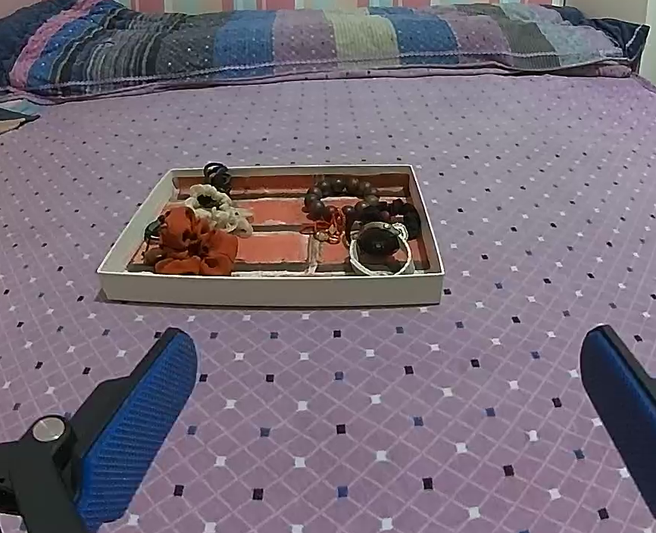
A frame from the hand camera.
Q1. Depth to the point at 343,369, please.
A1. Approximately 36 centimetres.

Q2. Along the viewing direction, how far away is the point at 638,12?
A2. Approximately 108 centimetres.

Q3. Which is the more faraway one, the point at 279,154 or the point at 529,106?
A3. The point at 529,106.

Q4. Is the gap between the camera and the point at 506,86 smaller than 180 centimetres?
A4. Yep.

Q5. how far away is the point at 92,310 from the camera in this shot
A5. Approximately 43 centimetres.

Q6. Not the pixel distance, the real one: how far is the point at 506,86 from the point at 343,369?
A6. Approximately 95 centimetres.

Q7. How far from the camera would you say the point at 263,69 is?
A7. Approximately 112 centimetres.

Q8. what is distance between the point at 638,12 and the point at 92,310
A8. Approximately 161 centimetres.

